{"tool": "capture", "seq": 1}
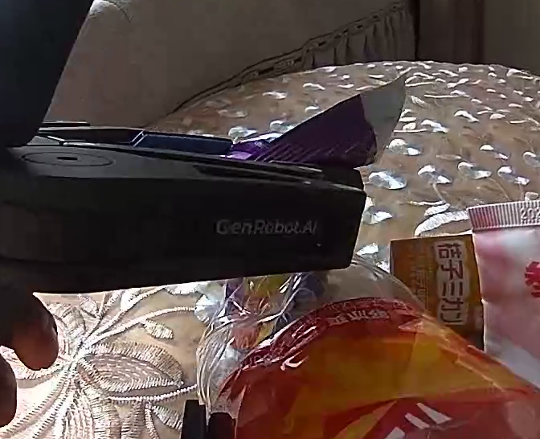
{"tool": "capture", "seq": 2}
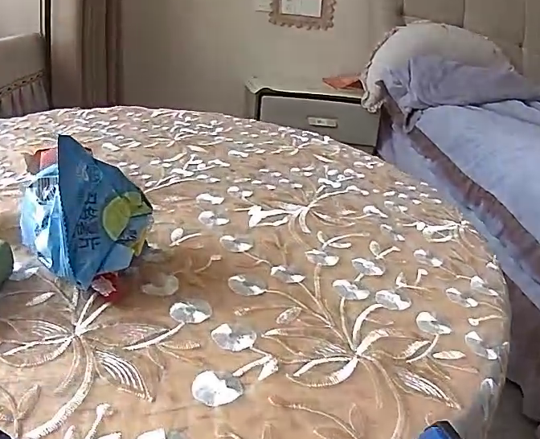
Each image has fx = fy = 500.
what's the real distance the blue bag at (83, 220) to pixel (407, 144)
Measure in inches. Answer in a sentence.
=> Between the blue bag at (83, 220) and pixel (407, 144), the distance is 58.3 in.
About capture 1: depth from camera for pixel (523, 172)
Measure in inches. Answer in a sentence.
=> The picture puts pixel (523, 172) at a depth of 12.7 in.
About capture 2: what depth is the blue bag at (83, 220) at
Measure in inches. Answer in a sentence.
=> The picture puts the blue bag at (83, 220) at a depth of 10.6 in.
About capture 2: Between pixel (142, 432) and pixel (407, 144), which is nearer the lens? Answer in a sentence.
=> Comparing pixel (407, 144) and pixel (142, 432), the smaller distance from the camera belongs to pixel (142, 432).
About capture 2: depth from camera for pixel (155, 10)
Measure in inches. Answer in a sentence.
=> Pixel (155, 10) sits 73.5 in from the camera.
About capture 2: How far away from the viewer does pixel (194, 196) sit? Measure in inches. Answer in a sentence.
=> In camera coordinates, pixel (194, 196) has a depth of 17.4 in.
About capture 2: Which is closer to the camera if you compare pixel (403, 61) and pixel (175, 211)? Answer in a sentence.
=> Of pixel (403, 61) and pixel (175, 211), the camera is closer to pixel (175, 211).
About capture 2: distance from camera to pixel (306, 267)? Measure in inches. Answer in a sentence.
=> Looking through the camera, pixel (306, 267) is about 13.4 in away.
